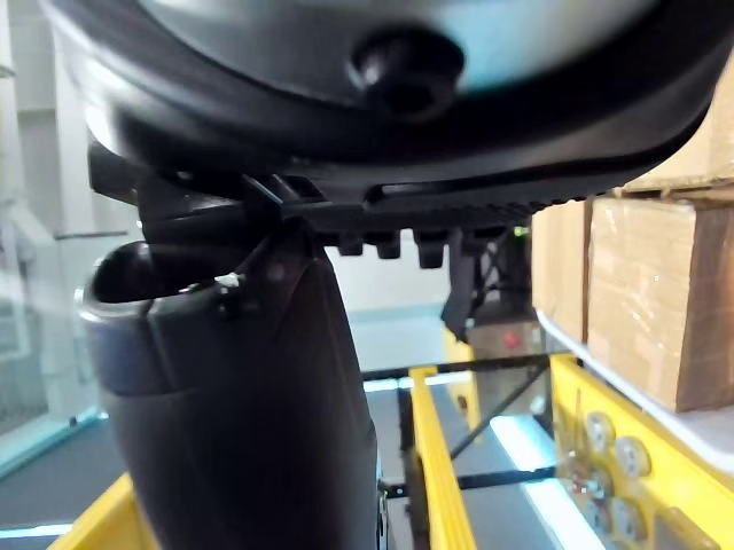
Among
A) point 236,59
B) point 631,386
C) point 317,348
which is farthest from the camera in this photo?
point 631,386

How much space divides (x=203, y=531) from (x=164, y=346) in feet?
0.120

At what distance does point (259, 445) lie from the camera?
0.199 ft

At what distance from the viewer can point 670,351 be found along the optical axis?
0.342 m

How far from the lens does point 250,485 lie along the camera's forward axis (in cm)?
6.2

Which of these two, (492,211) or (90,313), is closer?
(90,313)

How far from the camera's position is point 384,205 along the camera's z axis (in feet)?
0.233

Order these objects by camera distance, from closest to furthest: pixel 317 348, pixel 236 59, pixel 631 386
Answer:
1. pixel 236 59
2. pixel 317 348
3. pixel 631 386

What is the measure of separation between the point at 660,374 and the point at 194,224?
1.471 feet

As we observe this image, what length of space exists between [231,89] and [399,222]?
0.150 feet

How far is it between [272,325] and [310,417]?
0.067 ft

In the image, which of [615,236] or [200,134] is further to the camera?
[615,236]

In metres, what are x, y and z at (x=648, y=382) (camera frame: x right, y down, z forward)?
(0.290, 0.108, 0.367)

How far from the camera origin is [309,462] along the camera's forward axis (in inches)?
2.63

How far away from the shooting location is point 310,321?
69 mm

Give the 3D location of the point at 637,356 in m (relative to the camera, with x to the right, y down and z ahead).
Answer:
(0.287, 0.084, 0.379)

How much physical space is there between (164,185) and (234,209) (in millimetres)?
14

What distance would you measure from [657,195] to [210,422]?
464mm

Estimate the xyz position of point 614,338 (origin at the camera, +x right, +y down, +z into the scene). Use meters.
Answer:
(0.283, 0.069, 0.410)

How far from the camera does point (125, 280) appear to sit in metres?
0.071

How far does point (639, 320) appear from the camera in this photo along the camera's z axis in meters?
0.372

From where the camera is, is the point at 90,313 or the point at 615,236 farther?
the point at 615,236

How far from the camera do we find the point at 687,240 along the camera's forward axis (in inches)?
12.40
